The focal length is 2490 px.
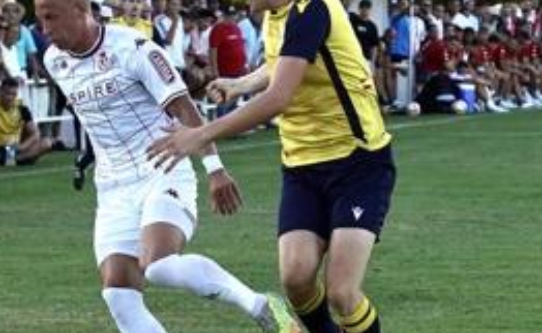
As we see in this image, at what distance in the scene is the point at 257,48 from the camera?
3515 cm

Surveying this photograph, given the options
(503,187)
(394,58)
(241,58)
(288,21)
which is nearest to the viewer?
(288,21)

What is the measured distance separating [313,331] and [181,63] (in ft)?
74.8

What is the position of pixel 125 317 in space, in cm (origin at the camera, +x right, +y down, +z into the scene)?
(-58, 60, 993)

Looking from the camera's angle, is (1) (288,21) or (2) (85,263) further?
(2) (85,263)

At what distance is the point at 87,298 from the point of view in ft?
47.5

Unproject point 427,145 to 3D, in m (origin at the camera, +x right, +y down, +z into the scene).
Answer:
(1.96, -0.26, 31.28)

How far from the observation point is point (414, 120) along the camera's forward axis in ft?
127

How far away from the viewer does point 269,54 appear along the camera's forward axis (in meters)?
9.74

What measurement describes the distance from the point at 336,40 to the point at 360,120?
1.12 ft

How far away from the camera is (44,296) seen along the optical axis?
1461 cm

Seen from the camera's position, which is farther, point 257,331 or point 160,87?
point 257,331

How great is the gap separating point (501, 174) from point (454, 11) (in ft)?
69.6

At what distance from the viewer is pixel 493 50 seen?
45644 millimetres

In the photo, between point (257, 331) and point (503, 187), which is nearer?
point (257, 331)

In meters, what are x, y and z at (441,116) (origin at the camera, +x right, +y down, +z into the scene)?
(2.75, -0.80, 40.34)

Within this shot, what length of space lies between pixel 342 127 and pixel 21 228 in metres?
9.98

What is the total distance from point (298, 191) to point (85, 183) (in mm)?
15052

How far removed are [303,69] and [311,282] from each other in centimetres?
100

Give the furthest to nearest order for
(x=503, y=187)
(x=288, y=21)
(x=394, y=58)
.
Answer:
(x=394, y=58) → (x=503, y=187) → (x=288, y=21)

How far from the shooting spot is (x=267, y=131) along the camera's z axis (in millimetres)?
34747

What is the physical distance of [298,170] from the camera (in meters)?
9.89

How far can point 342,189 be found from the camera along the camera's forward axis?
9.75 m
